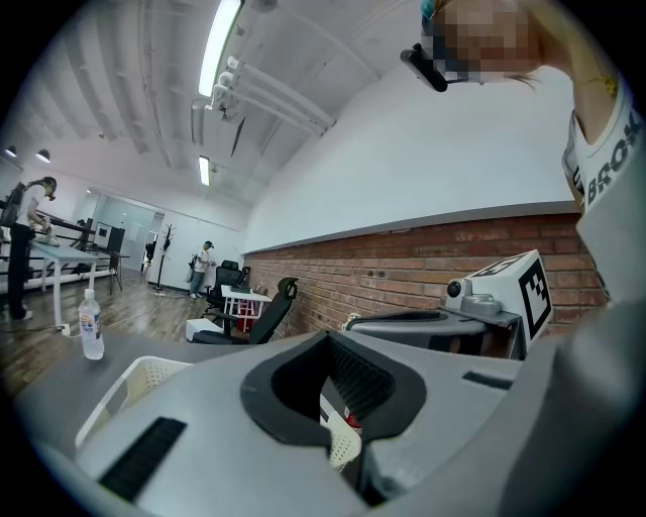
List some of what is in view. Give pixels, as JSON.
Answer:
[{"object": "bottle", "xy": [91, 325]}]

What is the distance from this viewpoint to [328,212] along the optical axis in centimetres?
107.7

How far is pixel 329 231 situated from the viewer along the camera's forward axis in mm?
1011

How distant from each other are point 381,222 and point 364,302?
0.447 metres

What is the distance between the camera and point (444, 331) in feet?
0.285

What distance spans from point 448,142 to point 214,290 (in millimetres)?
3395

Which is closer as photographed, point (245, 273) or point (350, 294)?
point (350, 294)

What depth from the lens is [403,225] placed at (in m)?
0.674

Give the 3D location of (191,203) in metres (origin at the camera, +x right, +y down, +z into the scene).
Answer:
(-3.863, -1.564, 3.486)

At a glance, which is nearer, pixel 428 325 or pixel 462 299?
pixel 428 325

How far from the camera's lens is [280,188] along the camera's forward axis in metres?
2.330

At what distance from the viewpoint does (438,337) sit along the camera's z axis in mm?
88

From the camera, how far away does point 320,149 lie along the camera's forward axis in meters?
1.489

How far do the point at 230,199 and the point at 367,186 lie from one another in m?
4.821

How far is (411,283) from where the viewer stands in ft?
2.163

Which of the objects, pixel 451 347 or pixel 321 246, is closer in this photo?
pixel 451 347

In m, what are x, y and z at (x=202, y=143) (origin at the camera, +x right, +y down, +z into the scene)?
(-1.927, -1.796, 1.698)

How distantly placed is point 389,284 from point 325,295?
1.661ft
